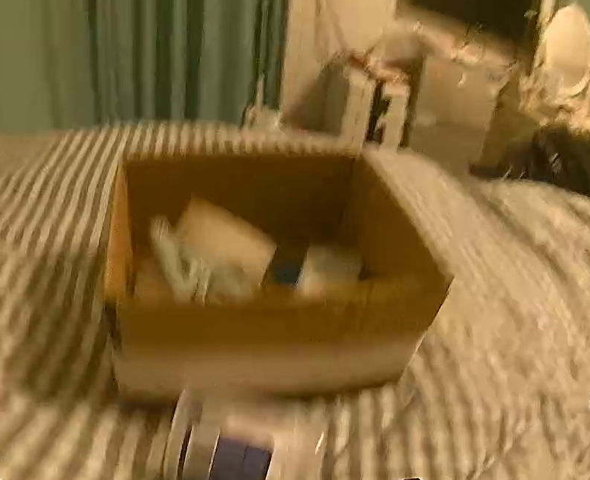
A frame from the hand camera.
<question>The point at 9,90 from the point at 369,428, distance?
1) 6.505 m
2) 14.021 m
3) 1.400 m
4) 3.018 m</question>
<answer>3</answer>
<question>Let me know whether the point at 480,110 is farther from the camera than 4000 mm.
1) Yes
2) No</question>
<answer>2</answer>
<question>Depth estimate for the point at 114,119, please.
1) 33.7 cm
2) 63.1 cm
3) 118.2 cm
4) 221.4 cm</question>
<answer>4</answer>
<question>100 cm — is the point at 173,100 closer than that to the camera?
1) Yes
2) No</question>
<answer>2</answer>
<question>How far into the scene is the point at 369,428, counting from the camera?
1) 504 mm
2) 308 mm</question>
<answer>2</answer>
